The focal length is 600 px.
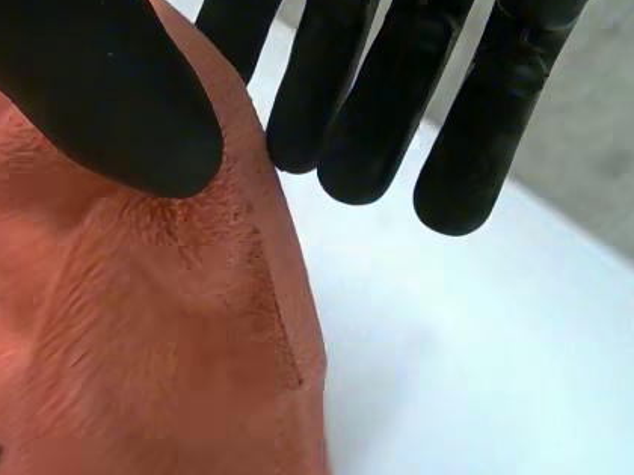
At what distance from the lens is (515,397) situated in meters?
0.37

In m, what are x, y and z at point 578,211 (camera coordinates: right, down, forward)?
(0.264, -0.026, 0.621)

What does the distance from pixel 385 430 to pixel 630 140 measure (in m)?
0.42

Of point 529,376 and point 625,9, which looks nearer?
point 529,376

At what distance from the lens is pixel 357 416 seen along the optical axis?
12.26 inches

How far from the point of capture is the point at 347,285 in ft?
1.23

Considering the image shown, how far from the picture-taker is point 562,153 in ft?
2.01

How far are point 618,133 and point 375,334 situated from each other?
0.37 metres

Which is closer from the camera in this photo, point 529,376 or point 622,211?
point 529,376

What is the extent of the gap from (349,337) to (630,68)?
1.336 ft

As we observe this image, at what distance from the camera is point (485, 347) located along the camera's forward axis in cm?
39.2

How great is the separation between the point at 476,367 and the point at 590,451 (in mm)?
83

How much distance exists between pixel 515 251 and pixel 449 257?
9.1 centimetres

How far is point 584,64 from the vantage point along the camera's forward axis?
0.58 metres

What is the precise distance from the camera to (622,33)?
1.829 ft

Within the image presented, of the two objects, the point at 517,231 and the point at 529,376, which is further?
the point at 517,231

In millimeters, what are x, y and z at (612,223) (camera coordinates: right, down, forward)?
(290, -14, 608)

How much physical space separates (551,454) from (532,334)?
95 mm

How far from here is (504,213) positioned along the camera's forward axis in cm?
56.6

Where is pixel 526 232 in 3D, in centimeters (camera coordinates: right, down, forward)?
(18.8, -0.4, 55.3)

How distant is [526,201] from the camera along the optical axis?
0.61 m
